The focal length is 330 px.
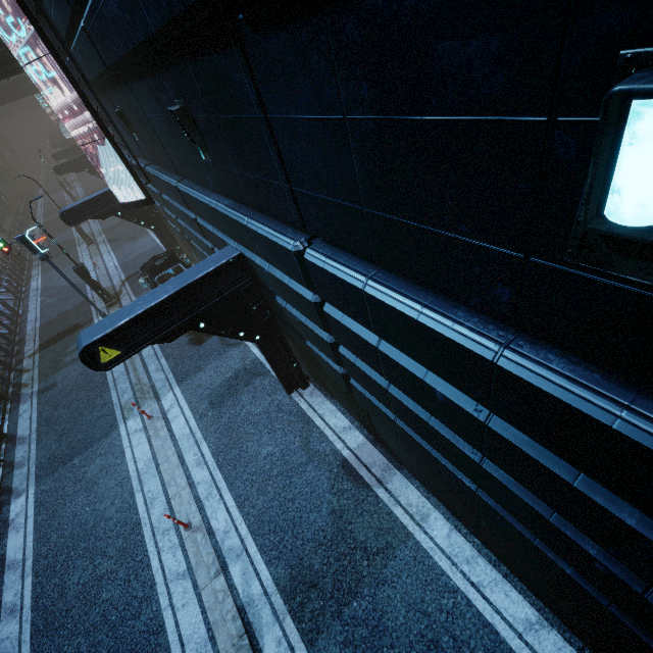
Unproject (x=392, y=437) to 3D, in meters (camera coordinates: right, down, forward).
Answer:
(1.40, 2.36, 6.95)

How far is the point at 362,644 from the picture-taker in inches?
229

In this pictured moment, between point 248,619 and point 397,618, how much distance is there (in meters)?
2.96

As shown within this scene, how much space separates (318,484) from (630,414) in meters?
7.24

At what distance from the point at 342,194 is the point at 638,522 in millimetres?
3443

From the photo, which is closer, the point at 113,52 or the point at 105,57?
the point at 113,52

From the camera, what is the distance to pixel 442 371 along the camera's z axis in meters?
3.17

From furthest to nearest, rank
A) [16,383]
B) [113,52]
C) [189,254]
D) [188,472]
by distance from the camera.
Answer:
[189,254] → [16,383] → [188,472] → [113,52]

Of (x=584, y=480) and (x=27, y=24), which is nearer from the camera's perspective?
(x=584, y=480)

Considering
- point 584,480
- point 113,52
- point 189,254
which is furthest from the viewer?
point 189,254

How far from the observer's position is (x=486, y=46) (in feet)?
4.94

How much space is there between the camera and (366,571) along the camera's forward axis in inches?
258

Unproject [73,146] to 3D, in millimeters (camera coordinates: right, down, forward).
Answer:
(-27288, -19460, 35281)

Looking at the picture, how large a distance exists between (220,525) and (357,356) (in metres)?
6.12

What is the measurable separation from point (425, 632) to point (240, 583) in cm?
382

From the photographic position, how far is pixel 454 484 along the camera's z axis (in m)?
4.86

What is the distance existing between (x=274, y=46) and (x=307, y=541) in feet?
27.4

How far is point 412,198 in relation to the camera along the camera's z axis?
2.43 meters

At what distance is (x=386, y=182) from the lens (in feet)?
8.37

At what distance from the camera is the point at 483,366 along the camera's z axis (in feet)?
8.54

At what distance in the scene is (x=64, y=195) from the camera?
1694 inches

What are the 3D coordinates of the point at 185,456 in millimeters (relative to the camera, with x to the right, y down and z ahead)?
(-4166, 3835, 9625)

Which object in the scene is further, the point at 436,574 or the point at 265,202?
the point at 436,574
